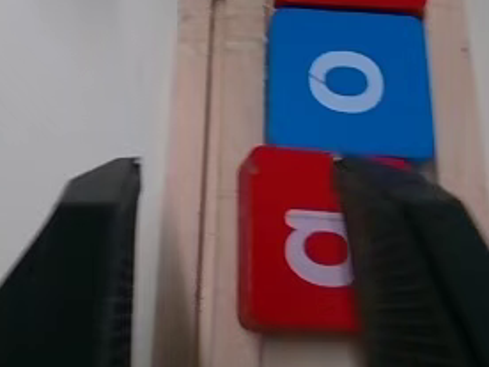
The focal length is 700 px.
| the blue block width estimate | 28 mm |
